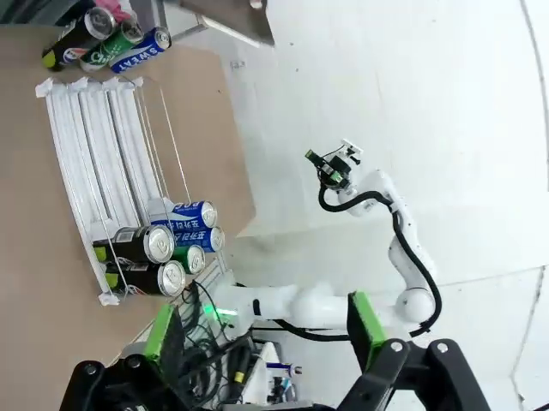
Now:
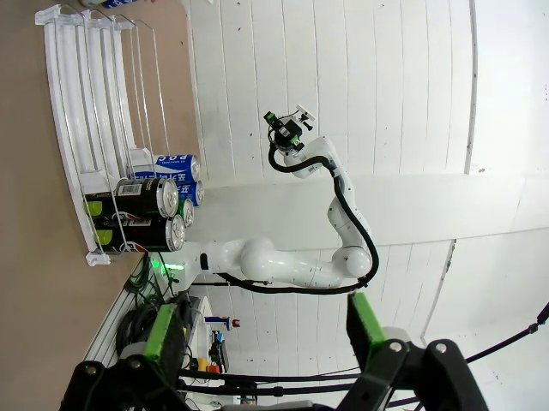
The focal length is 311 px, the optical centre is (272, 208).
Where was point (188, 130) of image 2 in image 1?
[234, 176]
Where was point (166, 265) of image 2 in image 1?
[219, 311]
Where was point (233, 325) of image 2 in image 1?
[296, 372]
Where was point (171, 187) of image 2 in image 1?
[165, 233]
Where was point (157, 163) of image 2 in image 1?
[173, 211]
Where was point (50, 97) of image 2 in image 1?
[56, 157]
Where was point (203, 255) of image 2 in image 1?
[256, 301]
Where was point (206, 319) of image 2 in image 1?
[267, 365]
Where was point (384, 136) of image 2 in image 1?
[458, 162]
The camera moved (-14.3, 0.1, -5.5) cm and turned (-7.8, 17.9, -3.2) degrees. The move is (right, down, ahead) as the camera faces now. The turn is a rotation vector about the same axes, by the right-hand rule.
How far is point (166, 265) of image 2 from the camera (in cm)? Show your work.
Match in image 1: (219, 311)
Lens distortion: too large to triangulate
Estimated depth ≈ 98.8 cm
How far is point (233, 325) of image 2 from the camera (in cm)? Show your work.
Match in image 1: (296, 372)
Lens distortion: too large to triangulate
Estimated depth ≈ 127.0 cm
